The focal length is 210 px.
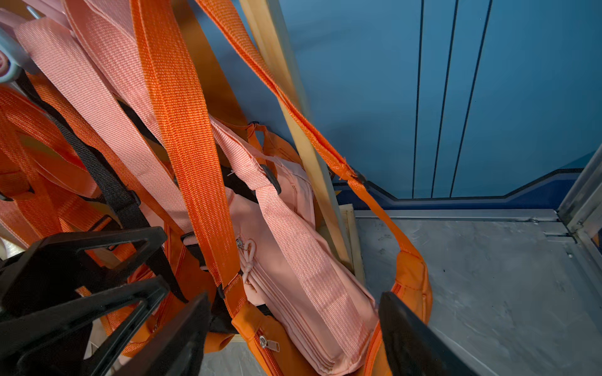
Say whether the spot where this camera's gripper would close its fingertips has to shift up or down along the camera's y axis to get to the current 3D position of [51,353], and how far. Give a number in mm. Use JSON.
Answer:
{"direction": "down", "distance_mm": 37}

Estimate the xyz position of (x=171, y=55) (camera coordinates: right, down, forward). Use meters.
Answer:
(-0.078, -0.076, 0.134)

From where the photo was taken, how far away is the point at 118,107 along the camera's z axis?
19.0 cm

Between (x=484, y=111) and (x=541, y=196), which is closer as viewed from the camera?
(x=484, y=111)

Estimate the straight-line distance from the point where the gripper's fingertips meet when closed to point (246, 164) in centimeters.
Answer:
11.4

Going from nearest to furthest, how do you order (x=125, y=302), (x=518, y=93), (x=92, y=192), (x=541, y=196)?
(x=125, y=302)
(x=518, y=93)
(x=92, y=192)
(x=541, y=196)

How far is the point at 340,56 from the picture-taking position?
1.087ft

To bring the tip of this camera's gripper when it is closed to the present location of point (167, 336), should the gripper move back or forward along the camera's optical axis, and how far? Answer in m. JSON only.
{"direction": "back", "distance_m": 0.026}

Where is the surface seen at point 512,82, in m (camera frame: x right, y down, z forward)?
(0.313, -0.135, 0.301)

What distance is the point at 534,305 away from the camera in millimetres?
321

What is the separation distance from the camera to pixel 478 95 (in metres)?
0.322

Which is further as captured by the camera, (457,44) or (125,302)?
(457,44)

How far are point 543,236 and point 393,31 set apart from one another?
0.426 metres

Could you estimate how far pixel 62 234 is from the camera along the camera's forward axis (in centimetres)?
16.9

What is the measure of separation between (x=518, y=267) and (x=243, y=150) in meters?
0.487

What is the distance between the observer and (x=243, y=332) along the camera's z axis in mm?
233

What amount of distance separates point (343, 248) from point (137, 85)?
31.3cm

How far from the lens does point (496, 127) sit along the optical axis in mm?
347

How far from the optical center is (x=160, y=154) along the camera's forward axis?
228 mm

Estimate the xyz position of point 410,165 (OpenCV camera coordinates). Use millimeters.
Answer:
(240, -35, 436)

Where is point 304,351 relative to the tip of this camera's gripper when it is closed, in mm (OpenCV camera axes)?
(13, 151, 177)

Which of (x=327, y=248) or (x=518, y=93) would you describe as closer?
(x=327, y=248)

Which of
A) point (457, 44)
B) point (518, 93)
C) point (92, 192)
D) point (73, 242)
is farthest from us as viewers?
point (92, 192)

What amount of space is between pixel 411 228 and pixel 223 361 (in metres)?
0.461

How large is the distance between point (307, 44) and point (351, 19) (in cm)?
7.0

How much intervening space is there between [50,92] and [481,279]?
627 mm

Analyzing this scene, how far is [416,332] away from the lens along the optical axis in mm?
69
